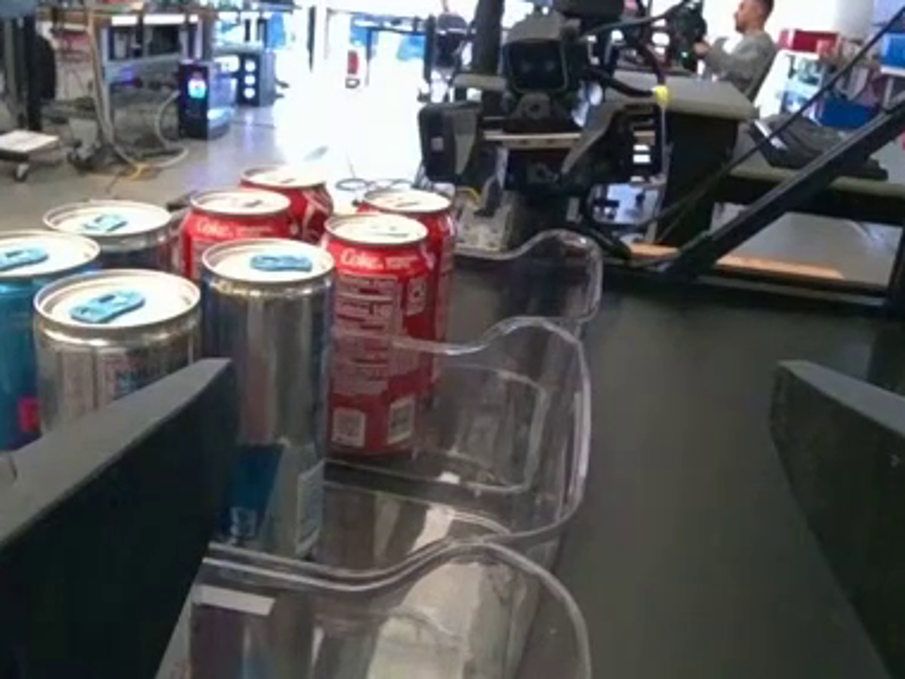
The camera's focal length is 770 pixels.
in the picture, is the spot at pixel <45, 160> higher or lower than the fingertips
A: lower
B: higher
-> B: higher
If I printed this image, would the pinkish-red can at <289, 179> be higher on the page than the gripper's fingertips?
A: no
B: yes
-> B: yes
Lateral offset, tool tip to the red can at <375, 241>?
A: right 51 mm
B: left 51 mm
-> B: left 51 mm
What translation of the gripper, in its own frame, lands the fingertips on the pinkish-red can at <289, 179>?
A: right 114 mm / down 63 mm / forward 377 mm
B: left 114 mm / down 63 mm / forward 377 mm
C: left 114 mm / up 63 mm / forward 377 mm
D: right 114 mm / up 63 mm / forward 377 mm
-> B: left 114 mm / down 63 mm / forward 377 mm
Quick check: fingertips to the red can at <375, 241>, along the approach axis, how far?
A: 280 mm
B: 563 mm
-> A: 280 mm
